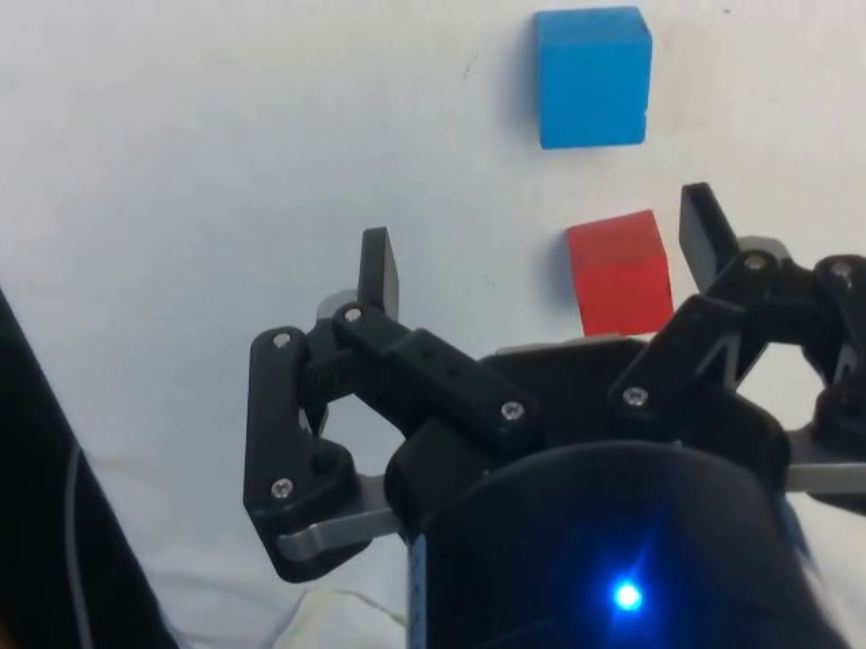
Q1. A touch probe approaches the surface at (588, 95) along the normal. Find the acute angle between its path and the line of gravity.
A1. 0 deg

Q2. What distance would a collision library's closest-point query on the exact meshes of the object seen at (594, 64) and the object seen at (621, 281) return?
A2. 6.3 cm

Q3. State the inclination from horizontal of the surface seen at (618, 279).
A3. 9 deg

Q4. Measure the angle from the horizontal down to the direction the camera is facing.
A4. 54 deg

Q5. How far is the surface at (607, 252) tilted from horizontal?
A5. 88 deg

